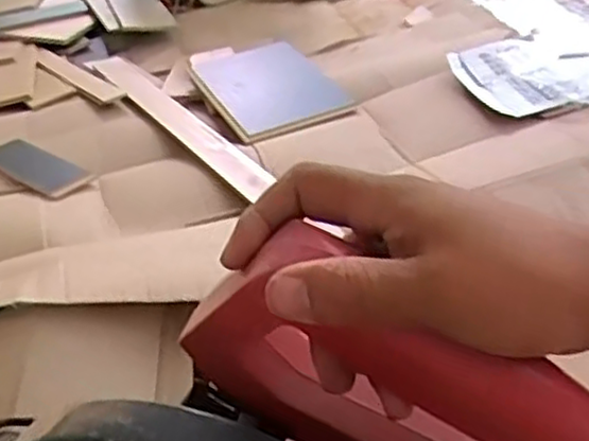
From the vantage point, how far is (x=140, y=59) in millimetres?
1524

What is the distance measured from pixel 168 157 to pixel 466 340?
0.90 metres

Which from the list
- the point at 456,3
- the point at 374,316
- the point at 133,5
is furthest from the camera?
the point at 133,5

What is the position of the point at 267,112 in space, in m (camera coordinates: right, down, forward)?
(-0.044, -0.180, 1.278)

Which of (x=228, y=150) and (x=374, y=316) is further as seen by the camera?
(x=228, y=150)

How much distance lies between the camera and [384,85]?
1.31 m

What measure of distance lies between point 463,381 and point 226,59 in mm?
1074

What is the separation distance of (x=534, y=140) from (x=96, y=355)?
642 mm

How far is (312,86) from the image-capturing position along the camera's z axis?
1.25m

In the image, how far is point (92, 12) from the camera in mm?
1597

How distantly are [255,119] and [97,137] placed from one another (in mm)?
261

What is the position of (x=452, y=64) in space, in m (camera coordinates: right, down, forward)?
(0.251, -0.248, 1.212)

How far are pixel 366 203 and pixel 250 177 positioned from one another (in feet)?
2.46

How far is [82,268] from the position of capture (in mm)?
837

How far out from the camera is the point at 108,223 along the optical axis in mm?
1035

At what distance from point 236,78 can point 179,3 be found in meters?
0.45

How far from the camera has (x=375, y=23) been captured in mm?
1528

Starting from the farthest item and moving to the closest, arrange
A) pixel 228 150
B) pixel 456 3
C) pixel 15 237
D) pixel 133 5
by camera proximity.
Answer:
1. pixel 133 5
2. pixel 456 3
3. pixel 228 150
4. pixel 15 237

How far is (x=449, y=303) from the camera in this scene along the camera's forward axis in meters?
0.27

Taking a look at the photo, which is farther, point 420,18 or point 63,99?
point 420,18

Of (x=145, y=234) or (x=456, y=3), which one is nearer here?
(x=145, y=234)

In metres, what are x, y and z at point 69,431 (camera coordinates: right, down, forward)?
(-0.091, 0.086, 0.310)

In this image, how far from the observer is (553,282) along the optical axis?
10.71 inches
